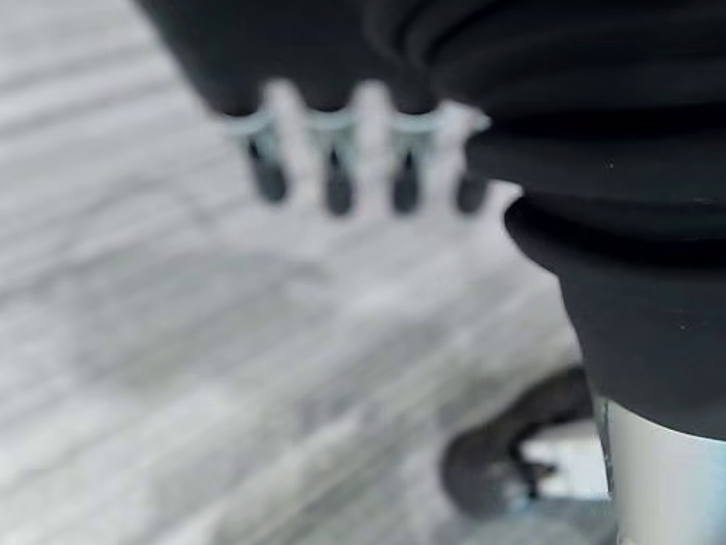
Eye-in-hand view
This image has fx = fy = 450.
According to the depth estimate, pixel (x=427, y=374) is 40.2cm from the camera.
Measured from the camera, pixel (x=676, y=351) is 7.8cm away.
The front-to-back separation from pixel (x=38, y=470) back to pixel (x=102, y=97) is 12.2cm.
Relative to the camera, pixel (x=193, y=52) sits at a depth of 10.8cm.
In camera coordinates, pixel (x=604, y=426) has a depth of 10.8cm.
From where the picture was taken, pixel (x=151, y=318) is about 36.1cm away.
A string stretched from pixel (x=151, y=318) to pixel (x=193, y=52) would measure 29.5cm.
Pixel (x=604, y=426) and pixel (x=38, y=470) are 34.8cm apart.
